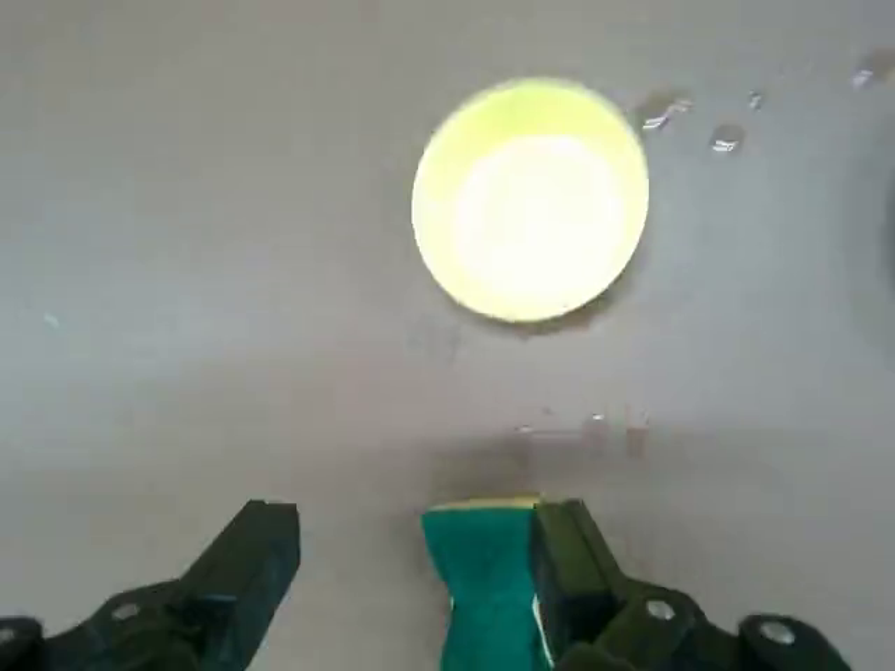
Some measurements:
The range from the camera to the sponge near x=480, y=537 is 11.8 in.
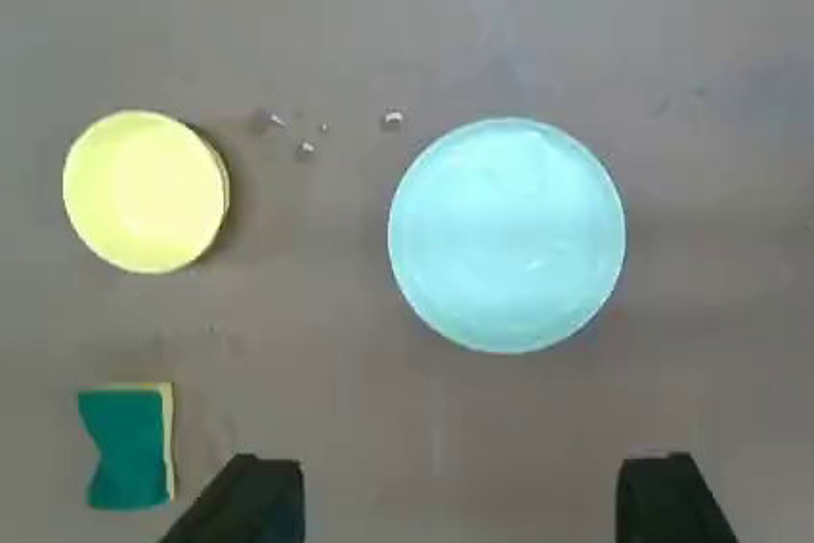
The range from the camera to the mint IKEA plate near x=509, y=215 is 23.1 in.
